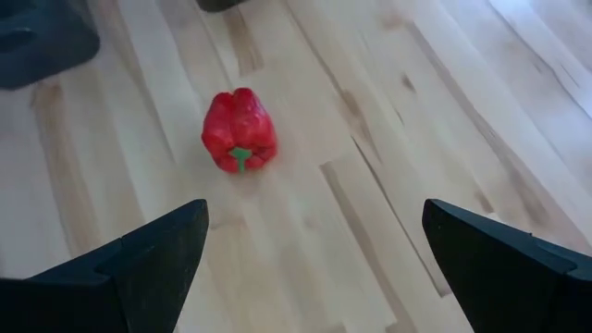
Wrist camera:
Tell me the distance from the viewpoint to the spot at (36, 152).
Maybe 315 millimetres.
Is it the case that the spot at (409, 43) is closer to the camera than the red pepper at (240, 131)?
No.
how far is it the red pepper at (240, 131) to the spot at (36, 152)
About 236 millimetres, straight-line.
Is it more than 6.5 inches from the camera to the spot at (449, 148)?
Yes.
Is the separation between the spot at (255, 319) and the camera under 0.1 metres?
No.
